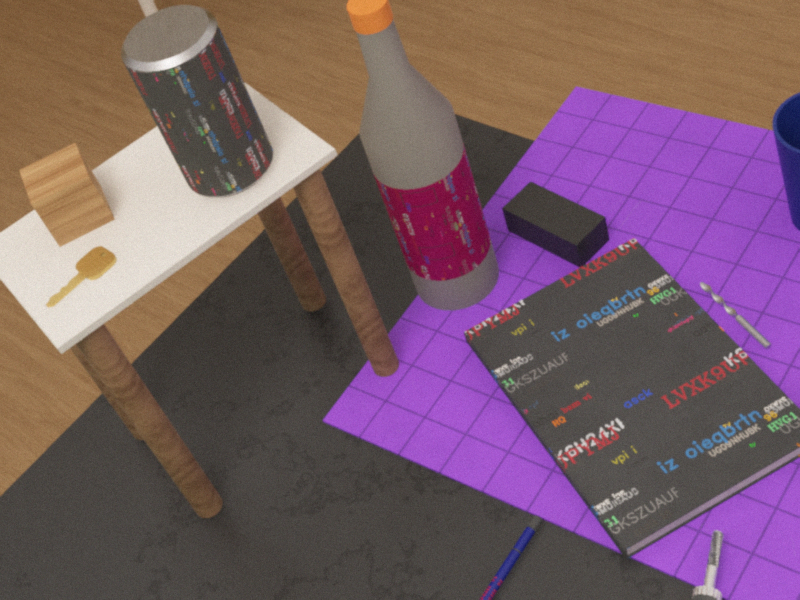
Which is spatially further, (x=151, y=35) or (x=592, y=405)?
(x=592, y=405)

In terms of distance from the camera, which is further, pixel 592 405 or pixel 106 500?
pixel 106 500

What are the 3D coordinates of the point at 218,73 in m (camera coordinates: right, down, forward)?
(-0.118, -0.147, 0.801)

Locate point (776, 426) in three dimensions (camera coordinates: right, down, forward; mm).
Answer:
(276, 93, 905)

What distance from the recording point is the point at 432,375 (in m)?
1.035

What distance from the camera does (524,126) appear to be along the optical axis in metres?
2.256

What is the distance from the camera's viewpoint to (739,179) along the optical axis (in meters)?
1.092

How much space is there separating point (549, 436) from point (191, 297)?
133.0cm

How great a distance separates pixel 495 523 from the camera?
0.931 m

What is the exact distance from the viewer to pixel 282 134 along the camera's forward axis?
0.898 meters

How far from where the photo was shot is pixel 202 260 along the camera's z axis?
2.239 meters

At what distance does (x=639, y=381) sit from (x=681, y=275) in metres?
0.124

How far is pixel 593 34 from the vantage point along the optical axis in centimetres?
237.7

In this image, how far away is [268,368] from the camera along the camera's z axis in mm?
1090

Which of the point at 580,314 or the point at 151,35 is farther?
the point at 580,314

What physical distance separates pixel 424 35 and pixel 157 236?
1.737 m

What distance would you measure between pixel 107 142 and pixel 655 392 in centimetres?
182.7
